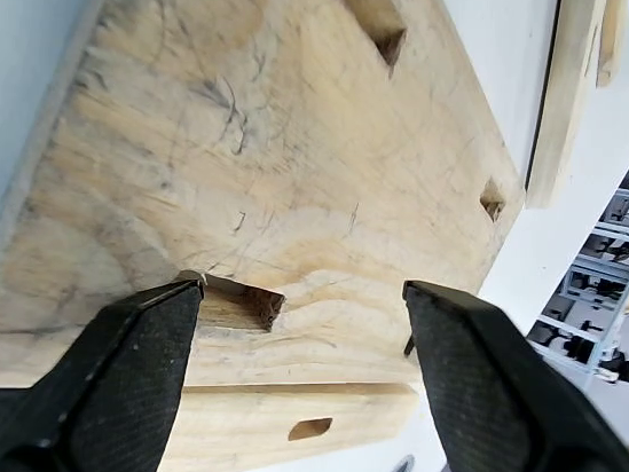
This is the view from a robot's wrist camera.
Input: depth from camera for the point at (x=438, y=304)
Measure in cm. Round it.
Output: 8 cm
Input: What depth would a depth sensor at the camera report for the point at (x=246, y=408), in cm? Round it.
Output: 12 cm
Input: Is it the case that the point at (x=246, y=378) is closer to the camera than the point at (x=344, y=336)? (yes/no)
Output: yes
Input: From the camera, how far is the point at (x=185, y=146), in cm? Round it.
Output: 8 cm
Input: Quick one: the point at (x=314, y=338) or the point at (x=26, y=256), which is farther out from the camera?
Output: the point at (x=314, y=338)
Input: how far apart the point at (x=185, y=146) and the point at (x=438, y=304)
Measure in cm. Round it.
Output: 7 cm
